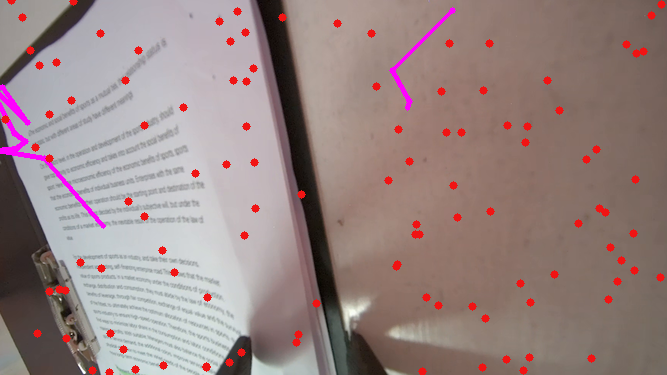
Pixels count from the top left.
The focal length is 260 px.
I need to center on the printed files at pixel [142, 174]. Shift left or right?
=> left
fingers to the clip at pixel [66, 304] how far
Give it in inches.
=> 8.1
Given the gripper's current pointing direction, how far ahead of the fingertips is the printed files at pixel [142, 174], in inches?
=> 1.6
